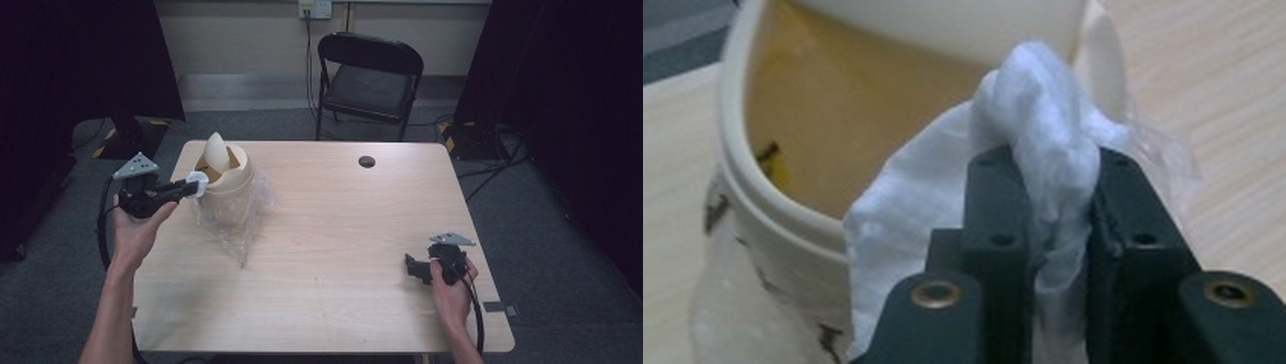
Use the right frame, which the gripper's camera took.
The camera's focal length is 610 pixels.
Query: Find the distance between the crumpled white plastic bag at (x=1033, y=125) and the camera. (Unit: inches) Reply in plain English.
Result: From the viewpoint of this photo, the crumpled white plastic bag at (x=1033, y=125) is 3.8 inches away.
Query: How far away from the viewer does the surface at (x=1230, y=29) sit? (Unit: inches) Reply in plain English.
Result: The z-distance from the camera to the surface at (x=1230, y=29) is 18.7 inches.
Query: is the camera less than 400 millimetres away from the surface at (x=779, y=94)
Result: Yes
